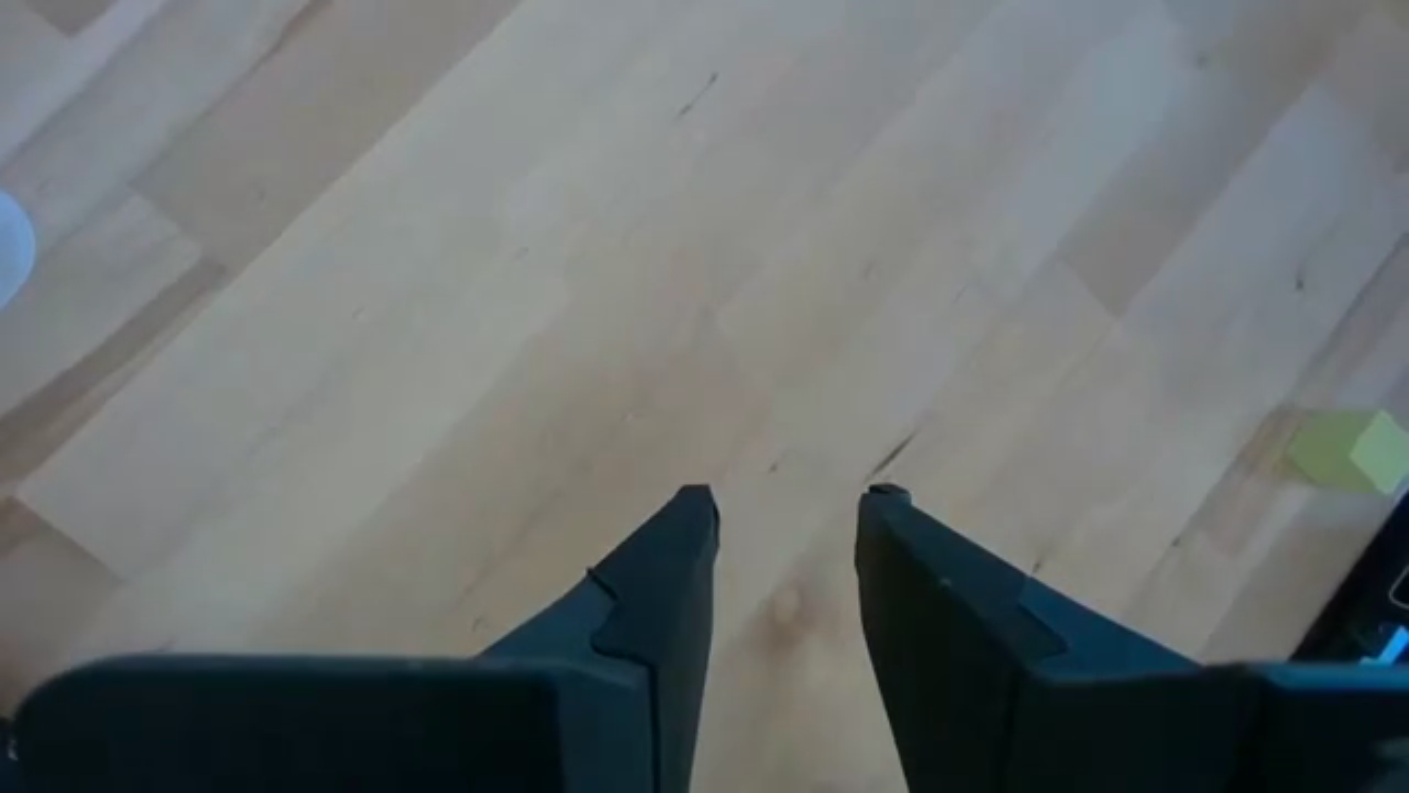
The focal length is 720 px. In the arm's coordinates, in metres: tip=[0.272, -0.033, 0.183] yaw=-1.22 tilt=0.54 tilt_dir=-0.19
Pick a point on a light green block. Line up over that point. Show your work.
Light green block: at (1348, 450)
Going straight down, the gripper lands at: (602, 499)
Gap right in the image ≈ 0.345 m
Gap up in the image ≈ 0.021 m
Image right, in the arm's axes = (cos(yaw), sin(yaw)) = (cos(-1.22), sin(-1.22)) = (0.344, -0.939)
Image up, in the arm's axes = (-sin(yaw), cos(yaw)) = (0.939, 0.344)
Move = gap right · image right + gap up · image up = 0.345 · (0.344, -0.939) + 0.021 · (0.939, 0.344) = (0.138, -0.317) m
Goal = tip + move = (0.272, -0.033) + (0.138, -0.317) = (0.410, -0.350) m
Distance to move = √(0.138² + (-0.317)²) = 0.346 m
Lined up to begin with (within 0.02 m)? 0.346 ≥ 0.02, so no
